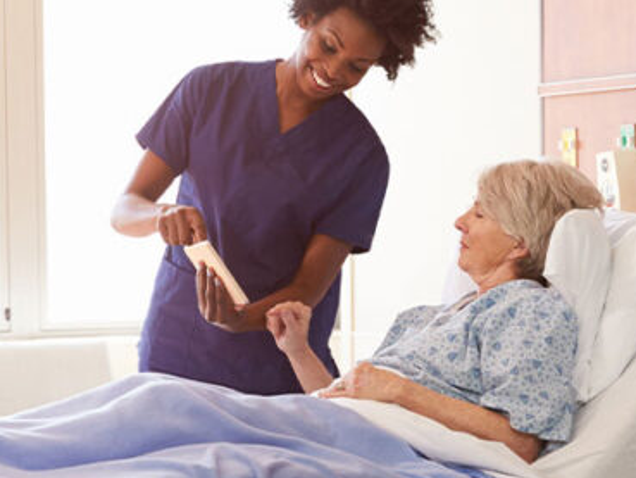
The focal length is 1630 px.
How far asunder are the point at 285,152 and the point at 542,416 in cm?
79

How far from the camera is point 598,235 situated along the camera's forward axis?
2.66 metres

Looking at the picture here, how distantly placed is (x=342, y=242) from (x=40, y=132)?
223cm

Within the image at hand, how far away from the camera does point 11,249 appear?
16.4 ft

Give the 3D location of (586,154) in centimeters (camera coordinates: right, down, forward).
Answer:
(64, -20, 394)

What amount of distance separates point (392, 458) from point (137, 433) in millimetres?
390

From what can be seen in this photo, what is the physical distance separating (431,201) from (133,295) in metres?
1.07

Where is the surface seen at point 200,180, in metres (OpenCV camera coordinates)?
(-0.22, -0.11, 3.08)

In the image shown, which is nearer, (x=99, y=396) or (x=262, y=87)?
(x=99, y=396)

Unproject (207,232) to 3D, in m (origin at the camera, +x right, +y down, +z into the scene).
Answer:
(-0.21, -0.01, 3.07)

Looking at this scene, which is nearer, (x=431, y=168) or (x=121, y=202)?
(x=121, y=202)

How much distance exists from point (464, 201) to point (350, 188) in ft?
5.32

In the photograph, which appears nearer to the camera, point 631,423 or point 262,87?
point 631,423

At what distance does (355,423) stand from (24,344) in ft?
7.98

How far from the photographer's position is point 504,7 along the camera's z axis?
171 inches

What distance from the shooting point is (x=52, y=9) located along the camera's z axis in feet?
16.8

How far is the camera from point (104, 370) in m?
4.72

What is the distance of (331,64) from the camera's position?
285 centimetres

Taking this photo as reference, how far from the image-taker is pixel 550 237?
270 centimetres

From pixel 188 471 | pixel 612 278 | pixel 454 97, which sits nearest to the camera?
pixel 188 471

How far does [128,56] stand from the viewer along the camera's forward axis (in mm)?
5211

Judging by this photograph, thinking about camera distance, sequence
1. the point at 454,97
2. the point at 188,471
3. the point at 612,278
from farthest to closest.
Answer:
the point at 454,97, the point at 612,278, the point at 188,471

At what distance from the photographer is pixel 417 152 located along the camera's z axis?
4828 mm
